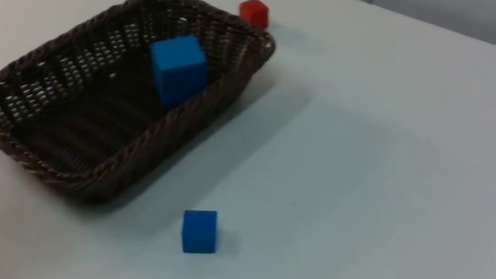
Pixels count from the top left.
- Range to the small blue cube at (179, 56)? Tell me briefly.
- Estimated at 55.6 cm.
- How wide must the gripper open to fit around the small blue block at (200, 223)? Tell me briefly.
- I'd estimate 2.9 cm.
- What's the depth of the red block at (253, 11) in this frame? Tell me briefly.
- Roughly 68.5 cm.
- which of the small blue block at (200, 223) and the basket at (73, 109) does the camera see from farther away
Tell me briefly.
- I think the basket.
